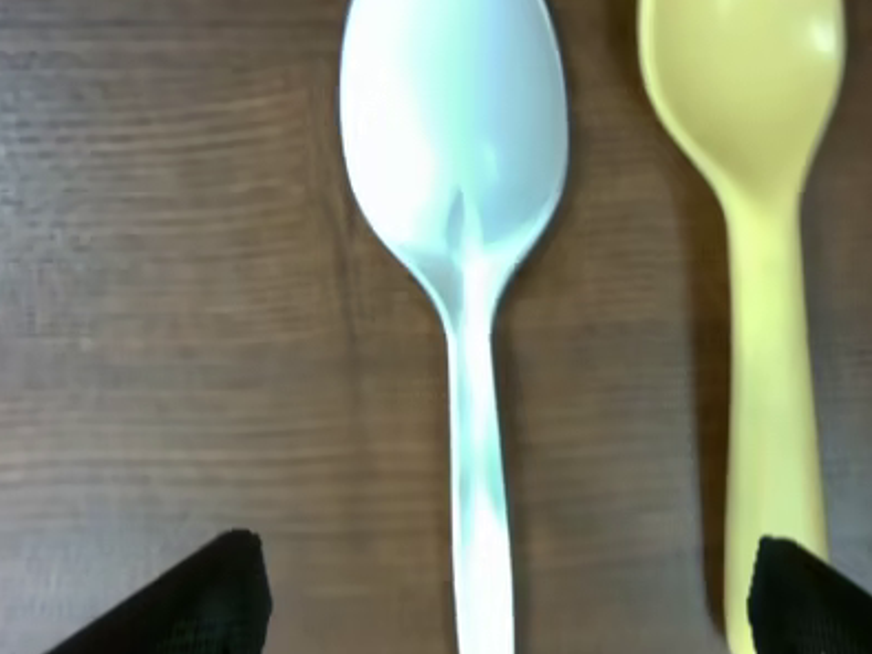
Which way in the onboard image, up or down, gets the tool pointing at the white spoon at pixel x=460, y=153?
Options: down | up
up

Determine the lateral and vertical displacement of the end effector required to align it with the yellow spoon at pixel x=747, y=43 in the tool frame.
Options: 0.037 m to the left and 0.062 m up | 0.037 m to the left and 0.062 m down | 0.037 m to the right and 0.062 m up | 0.037 m to the right and 0.062 m down
0.037 m to the right and 0.062 m up

fingertips to the white spoon at pixel x=460, y=153, forward component along the approach axis only?
Options: 0.025 m | 0.046 m | 0.084 m
0.046 m

